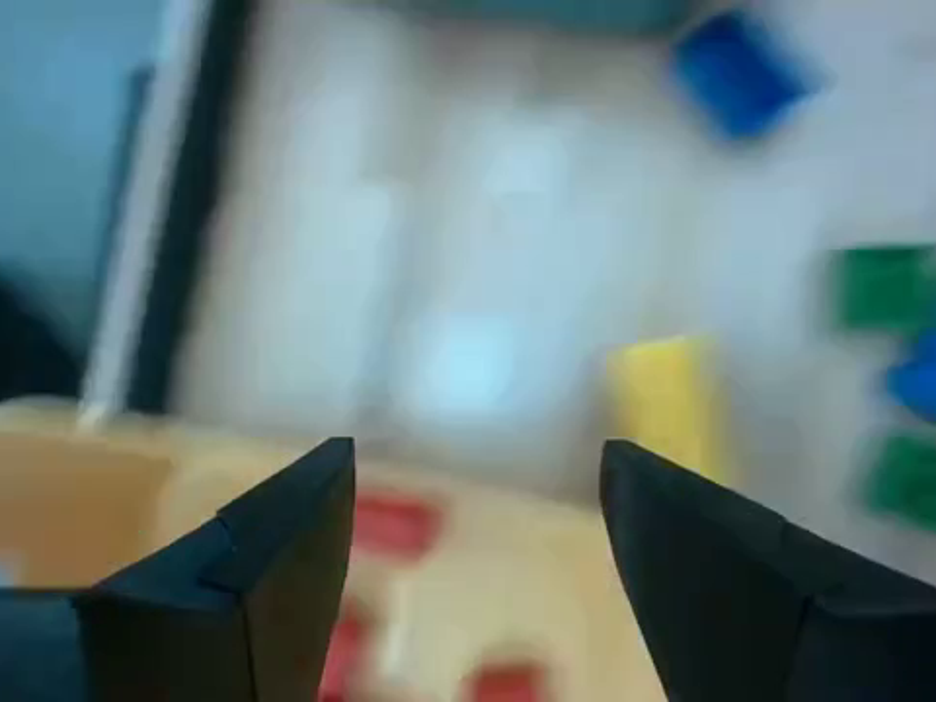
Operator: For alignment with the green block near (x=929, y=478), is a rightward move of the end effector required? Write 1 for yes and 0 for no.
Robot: 1
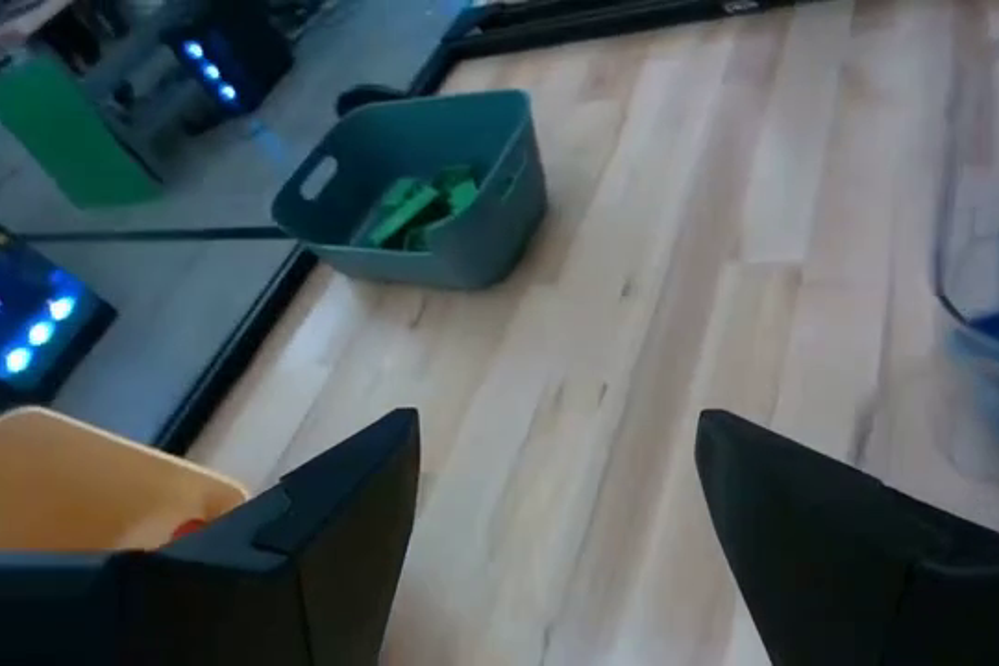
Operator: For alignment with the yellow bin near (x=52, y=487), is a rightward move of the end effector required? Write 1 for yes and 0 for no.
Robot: 0
